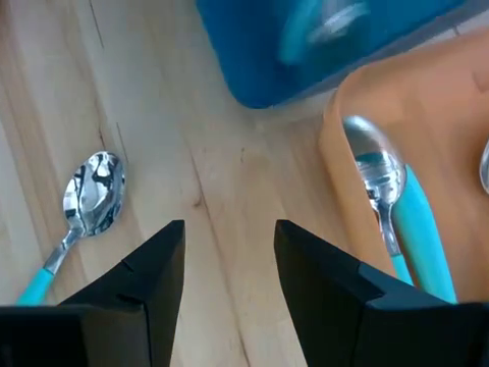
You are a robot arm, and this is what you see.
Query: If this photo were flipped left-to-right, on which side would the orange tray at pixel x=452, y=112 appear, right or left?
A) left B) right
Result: A
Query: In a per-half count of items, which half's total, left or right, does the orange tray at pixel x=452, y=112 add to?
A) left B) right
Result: B
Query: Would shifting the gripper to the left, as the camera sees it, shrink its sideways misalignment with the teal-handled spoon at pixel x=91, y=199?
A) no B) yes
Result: B
